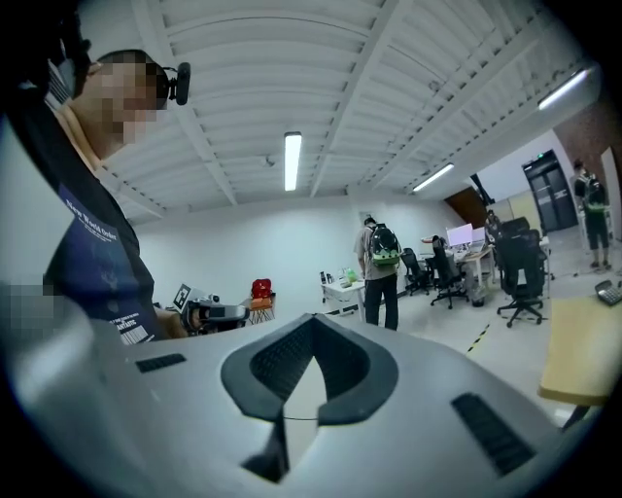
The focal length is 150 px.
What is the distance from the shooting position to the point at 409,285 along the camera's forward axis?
10.411 feet

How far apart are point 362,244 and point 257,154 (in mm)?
2045

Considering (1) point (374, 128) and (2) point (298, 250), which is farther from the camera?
(2) point (298, 250)

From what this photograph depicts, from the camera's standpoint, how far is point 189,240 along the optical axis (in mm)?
2676

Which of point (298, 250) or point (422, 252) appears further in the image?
point (298, 250)

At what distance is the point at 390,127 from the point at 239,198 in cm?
321.3

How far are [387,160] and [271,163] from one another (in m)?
2.315

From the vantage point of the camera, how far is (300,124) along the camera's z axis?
62.72 inches

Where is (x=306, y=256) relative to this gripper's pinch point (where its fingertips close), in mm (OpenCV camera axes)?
(-97, 188, 2931)

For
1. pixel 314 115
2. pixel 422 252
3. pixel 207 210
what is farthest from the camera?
pixel 207 210

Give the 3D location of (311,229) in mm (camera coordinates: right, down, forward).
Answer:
(-2, -342, 3166)

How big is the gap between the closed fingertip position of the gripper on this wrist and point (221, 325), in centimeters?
24.1

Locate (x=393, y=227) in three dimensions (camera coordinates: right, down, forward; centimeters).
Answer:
(210.3, -45.5, 348.3)

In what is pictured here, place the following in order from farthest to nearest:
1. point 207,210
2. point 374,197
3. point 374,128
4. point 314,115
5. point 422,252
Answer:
point 374,197 → point 207,210 → point 422,252 → point 374,128 → point 314,115

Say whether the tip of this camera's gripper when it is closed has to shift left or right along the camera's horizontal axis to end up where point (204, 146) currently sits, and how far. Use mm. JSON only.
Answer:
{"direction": "left", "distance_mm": 1361}

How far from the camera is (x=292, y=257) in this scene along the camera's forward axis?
2.989 m

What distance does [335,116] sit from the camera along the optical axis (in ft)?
4.878

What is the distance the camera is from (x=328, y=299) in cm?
293.6

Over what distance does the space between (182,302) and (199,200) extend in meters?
3.549

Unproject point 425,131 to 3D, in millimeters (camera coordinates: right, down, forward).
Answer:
(1844, -1835, 1660)

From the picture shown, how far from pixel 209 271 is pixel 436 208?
6.906 m

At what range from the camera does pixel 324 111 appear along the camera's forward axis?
1440 mm

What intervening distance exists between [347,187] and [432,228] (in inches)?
122.68

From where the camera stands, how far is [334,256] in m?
3.127

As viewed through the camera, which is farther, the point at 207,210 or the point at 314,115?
the point at 207,210

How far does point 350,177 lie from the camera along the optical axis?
3170mm

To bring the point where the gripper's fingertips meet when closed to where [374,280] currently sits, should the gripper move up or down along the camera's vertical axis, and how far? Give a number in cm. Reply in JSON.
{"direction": "down", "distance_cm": 37.6}
